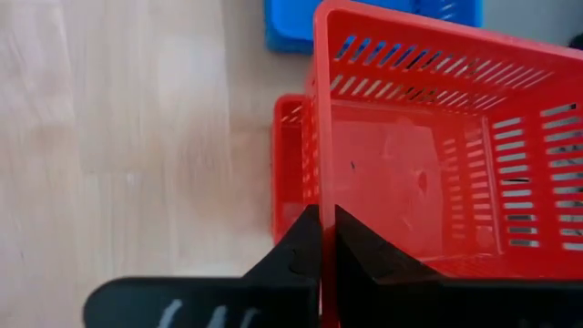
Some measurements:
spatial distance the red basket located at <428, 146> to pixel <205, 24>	16.8 cm
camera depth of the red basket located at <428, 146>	18.3 cm
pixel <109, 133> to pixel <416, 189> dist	19.3 cm
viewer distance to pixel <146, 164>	19.0 cm
